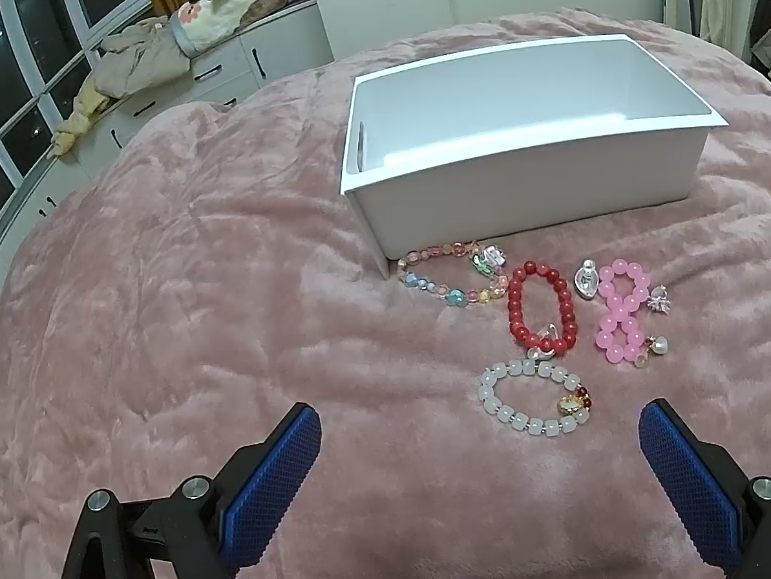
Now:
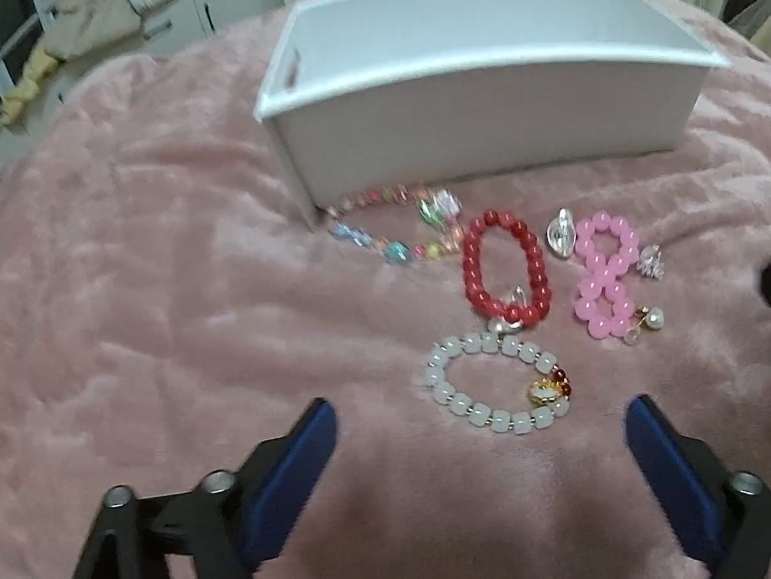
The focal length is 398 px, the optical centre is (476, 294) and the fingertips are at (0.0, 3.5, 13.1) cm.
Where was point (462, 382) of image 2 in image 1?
[507, 397]
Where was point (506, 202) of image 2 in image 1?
[542, 254]
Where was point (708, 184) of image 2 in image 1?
[714, 228]
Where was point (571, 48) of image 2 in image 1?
[596, 125]
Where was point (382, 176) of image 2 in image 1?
[443, 235]
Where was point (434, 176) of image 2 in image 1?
[484, 234]
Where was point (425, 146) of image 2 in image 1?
[476, 211]
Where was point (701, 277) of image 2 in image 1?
[702, 310]
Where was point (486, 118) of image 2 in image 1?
[525, 187]
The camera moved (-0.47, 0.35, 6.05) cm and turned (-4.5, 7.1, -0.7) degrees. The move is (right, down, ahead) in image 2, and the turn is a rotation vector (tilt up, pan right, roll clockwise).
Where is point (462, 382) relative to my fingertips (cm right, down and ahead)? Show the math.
Same point in image 1: (507, 397)
Lens distortion: too large to triangulate
Estimated depth ~ 19.0 cm
Right of the camera = (x - centre x) * depth / focal length = (462 - 476) * 19.0 / 398 = -0.7 cm
Down from the camera = (y - centre y) * depth / focal length = (382 - 294) * 19.0 / 398 = 4.2 cm
From the fingertips = (right, down, depth) - fingertips = (-0.7, 4.2, 19.0) - (0.0, 3.5, 13.1) = (-0.7, 0.7, 5.9) cm
If I closed now, would that point be between the fingertips? no
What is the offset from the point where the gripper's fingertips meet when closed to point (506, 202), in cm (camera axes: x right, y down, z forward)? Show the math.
Same point in image 1: (542, 254)
Lens distortion: too large to triangulate
Estimated depth ~ 24.9 cm
Right of the camera = (x - centre x) * depth / focal length = (506 - 476) * 24.9 / 398 = 1.9 cm
Down from the camera = (y - centre y) * depth / focal length = (202 - 294) * 24.9 / 398 = -5.8 cm
From the fingertips = (right, down, depth) - fingertips = (1.9, -5.8, 24.9) - (0.0, 3.5, 13.1) = (1.9, -9.3, 11.8) cm
If I closed now, would that point be between the fingertips? no
